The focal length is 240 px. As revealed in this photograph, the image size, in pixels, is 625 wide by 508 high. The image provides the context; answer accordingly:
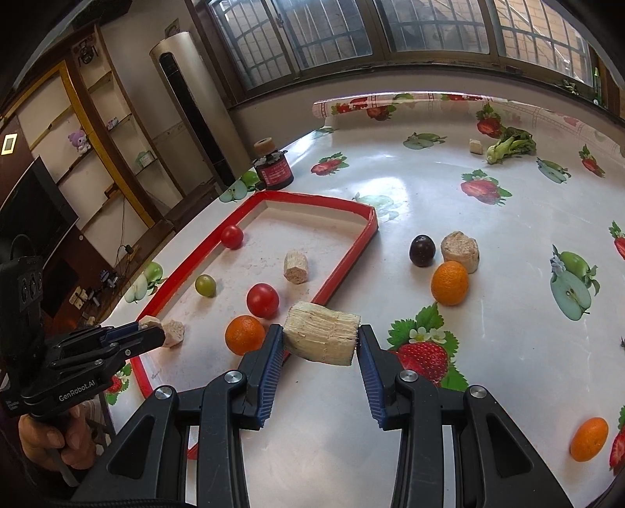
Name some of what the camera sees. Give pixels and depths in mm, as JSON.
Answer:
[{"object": "big chunk", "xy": [320, 338], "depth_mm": 112}, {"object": "loose chunk", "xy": [174, 332], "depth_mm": 230}, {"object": "table", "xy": [430, 203], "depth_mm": 269}]

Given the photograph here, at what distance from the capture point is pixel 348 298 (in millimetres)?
218

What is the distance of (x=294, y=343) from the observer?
115 millimetres

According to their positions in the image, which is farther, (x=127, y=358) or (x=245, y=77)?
(x=245, y=77)

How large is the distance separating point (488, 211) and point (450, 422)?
260mm

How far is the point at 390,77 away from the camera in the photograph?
932mm

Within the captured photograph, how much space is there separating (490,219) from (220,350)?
0.33m

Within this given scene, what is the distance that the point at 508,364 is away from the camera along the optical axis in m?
0.13

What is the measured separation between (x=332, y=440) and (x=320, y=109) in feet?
1.98

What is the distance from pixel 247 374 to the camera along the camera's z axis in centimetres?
8.2

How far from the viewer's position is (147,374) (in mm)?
215

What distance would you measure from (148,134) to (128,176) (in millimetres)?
368

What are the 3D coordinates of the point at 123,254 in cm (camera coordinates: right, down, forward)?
(-169.4, -12.3, 157.0)

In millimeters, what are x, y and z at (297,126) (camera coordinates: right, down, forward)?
(-158, -1050, 1543)

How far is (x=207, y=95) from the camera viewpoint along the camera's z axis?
134.9 cm

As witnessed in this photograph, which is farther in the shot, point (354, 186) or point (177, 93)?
point (177, 93)

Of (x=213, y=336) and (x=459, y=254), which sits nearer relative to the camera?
(x=459, y=254)

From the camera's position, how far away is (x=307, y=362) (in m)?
0.19
